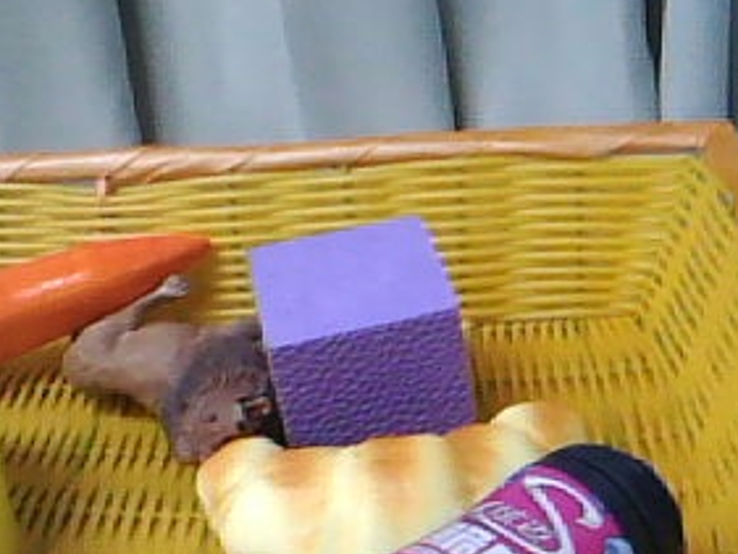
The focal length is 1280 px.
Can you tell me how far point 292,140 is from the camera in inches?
26.54

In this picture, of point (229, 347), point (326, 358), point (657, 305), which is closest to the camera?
point (326, 358)

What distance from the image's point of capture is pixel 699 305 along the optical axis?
42.6 centimetres

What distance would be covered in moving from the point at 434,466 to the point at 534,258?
15.3 centimetres

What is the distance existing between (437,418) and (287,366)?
52 millimetres

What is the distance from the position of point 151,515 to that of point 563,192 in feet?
0.614

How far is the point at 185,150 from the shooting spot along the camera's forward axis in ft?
1.631

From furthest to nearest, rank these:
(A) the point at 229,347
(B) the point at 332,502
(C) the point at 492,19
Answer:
(C) the point at 492,19 → (A) the point at 229,347 → (B) the point at 332,502

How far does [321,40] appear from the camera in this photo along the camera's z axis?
0.643 meters

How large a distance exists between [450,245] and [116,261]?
0.399 feet

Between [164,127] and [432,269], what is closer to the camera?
[432,269]

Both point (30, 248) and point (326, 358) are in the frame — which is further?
point (30, 248)

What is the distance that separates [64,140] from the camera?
0.681m

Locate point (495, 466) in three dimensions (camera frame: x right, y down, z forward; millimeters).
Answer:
(34, 52, 347)

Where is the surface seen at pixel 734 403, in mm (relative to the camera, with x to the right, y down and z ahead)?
(108, 37, 374)

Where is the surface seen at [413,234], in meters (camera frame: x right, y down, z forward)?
(0.015, -0.014, 0.419)

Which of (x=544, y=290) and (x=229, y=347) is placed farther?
(x=544, y=290)

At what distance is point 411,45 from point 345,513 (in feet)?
1.180

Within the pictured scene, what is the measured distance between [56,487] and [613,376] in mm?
191

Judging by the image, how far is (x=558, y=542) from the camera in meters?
0.298

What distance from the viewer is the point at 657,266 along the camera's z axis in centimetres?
46.5

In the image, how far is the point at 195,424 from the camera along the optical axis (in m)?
0.404

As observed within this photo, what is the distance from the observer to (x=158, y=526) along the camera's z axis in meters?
0.402
